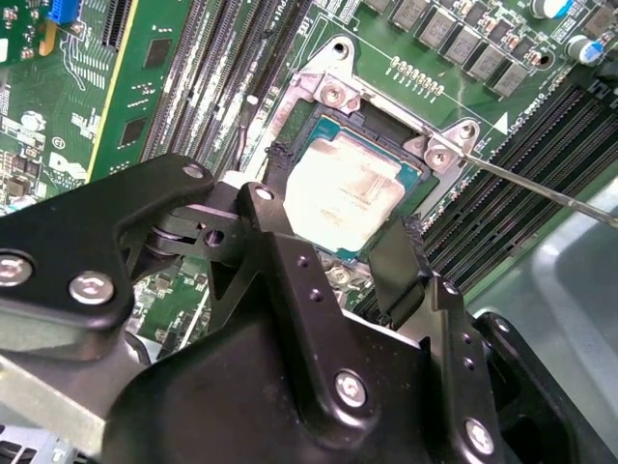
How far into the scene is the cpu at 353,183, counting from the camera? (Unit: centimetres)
15.0 cm
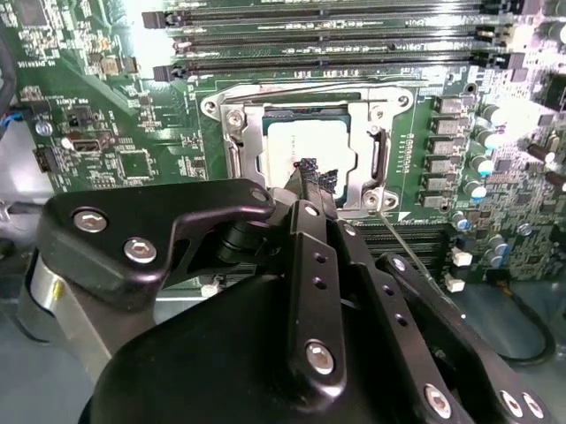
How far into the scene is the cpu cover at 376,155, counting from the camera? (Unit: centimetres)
17.9 cm
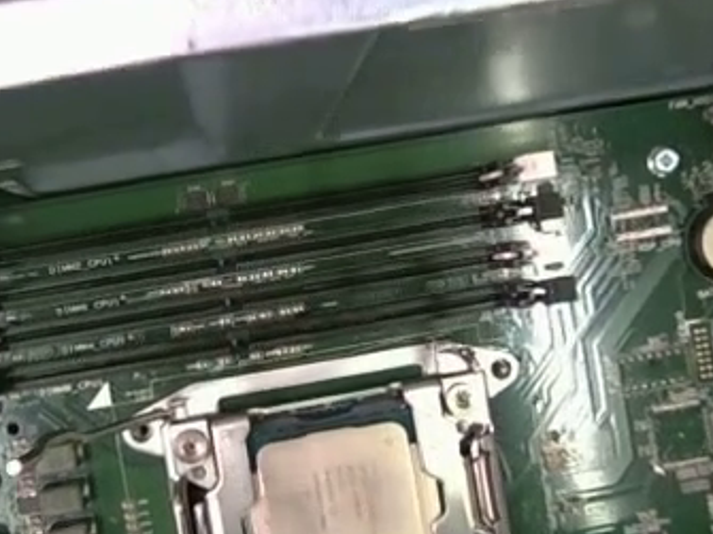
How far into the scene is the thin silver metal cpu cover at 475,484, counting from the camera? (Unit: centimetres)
21.8 cm
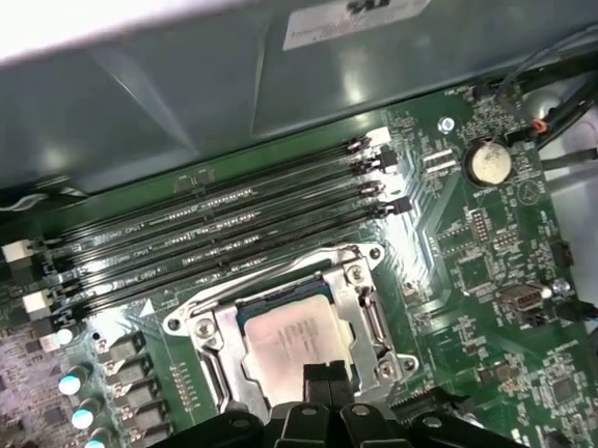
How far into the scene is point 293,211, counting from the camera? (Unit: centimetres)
18.2 cm
